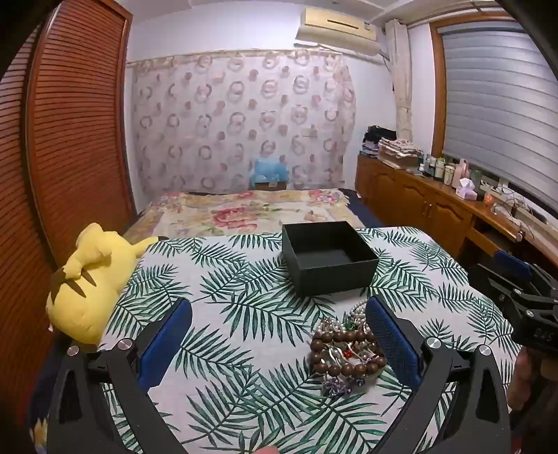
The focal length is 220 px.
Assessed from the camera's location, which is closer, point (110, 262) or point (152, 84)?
point (110, 262)

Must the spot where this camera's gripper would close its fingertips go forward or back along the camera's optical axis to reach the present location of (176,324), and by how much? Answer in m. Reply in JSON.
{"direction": "back", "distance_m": 0.045}

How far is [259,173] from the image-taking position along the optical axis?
6.880 feet

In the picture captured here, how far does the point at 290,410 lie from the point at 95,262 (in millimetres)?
631

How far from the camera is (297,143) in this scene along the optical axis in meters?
2.046

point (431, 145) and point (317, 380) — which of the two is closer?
point (317, 380)

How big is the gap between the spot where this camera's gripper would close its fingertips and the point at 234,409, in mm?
153

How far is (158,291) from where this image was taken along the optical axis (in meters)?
0.307

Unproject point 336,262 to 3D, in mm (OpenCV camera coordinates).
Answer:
(107, 45, 389)

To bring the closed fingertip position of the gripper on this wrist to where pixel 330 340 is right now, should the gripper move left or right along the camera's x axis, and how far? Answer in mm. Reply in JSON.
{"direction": "right", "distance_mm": 60}

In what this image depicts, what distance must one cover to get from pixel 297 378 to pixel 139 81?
8.413 feet

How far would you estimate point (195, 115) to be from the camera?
1736 mm

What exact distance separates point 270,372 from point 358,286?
0.193 meters

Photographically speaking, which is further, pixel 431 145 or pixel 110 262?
pixel 431 145

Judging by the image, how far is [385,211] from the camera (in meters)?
1.816

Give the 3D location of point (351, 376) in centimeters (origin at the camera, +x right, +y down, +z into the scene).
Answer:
(7.6, 14.7, 18.3)

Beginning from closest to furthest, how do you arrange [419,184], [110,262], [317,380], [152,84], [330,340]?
1. [317,380]
2. [330,340]
3. [110,262]
4. [419,184]
5. [152,84]

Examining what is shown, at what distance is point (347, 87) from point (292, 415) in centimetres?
248.3

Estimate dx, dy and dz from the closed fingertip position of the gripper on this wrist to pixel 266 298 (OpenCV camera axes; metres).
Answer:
(-0.018, 0.055, 0.180)

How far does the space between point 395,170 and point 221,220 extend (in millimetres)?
1470

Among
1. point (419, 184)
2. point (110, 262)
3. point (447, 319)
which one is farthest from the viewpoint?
point (419, 184)

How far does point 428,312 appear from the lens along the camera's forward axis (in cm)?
27.1

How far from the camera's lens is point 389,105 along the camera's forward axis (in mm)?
1881

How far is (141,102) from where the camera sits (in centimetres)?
151.7

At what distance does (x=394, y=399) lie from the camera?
6.49 inches

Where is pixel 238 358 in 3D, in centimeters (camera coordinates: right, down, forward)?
(-4.7, 14.2, 22.2)

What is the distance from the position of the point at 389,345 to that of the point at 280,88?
88.61 inches
